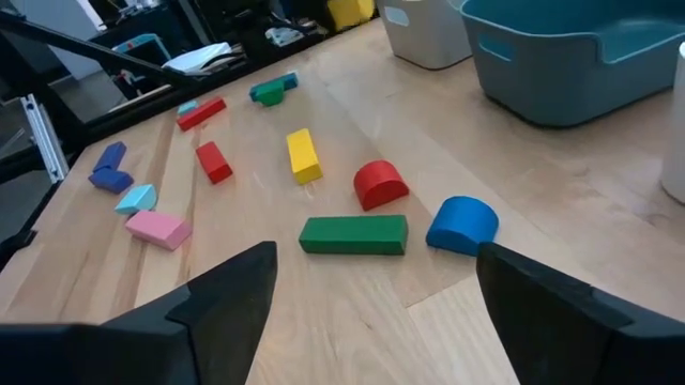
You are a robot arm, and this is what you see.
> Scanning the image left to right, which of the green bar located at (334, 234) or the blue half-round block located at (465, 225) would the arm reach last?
The blue half-round block
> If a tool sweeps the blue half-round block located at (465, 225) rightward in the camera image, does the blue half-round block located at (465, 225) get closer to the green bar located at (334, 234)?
No
